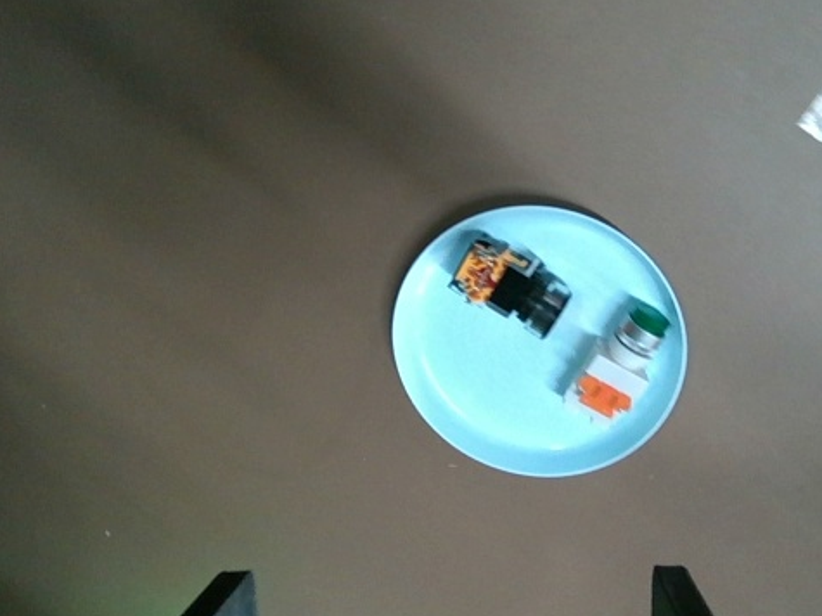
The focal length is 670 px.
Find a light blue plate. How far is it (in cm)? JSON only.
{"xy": [481, 378], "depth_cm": 44.8}
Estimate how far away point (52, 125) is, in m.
0.43
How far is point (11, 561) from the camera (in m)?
0.61
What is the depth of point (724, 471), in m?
0.45
